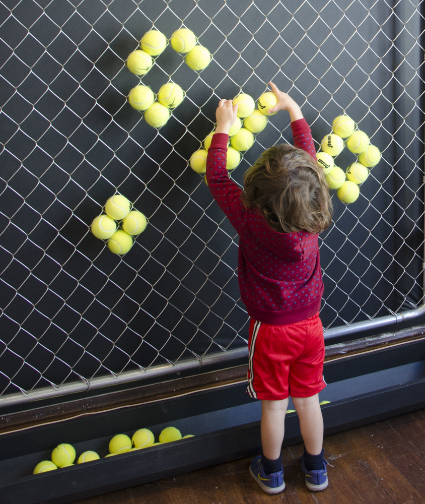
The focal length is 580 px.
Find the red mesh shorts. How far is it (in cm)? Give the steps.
Position in the image: (286, 359)
Opposite edges: (252, 396), (321, 322)
Span in pixels = sqrt((321 - 252)**2 + (396 - 322)**2) = 101 px
True span ~ 26.4 cm
Distance = focal length * true span / span in pixels = 580 * 26.4 / 101 = 151.6 cm
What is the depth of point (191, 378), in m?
1.81
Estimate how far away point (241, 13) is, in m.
1.66
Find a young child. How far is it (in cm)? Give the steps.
Position in the image: (279, 285)
Opposite edges: (273, 85), (309, 487)
Span in pixels = sqrt((309 - 273)**2 + (487 - 85)**2) = 404 px
True span ~ 103.4 cm
Distance = focal length * true span / span in pixels = 580 * 103.4 / 404 = 148.4 cm
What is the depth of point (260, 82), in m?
1.71
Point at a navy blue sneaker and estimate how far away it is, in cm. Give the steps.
Position in the image: (268, 480)
Opposite edges: (251, 463), (282, 490)
Span in pixels = sqrt((282 - 251)**2 + (490 - 463)**2) = 41 px
True span ~ 11.0 cm
Distance = focal length * true span / span in pixels = 580 * 11.0 / 41 = 155.6 cm
